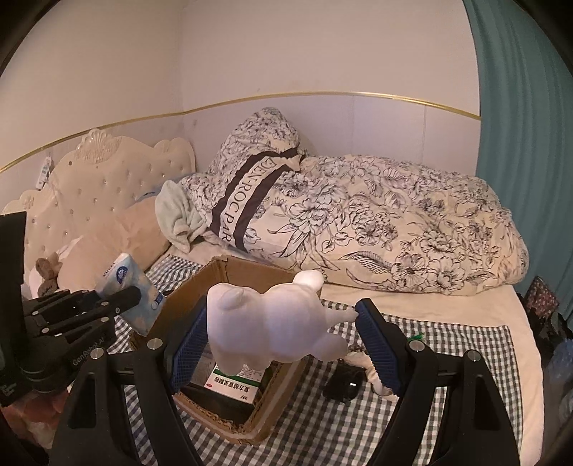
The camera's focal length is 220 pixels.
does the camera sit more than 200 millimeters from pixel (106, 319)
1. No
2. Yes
1.
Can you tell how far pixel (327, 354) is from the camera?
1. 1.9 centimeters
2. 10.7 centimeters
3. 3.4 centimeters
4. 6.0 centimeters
2.
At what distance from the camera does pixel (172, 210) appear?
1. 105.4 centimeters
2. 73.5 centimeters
2.
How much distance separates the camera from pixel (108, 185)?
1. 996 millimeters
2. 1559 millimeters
1.
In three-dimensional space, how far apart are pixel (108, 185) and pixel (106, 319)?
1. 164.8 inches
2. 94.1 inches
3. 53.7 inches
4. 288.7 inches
3.
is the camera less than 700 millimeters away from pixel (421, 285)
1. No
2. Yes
2.
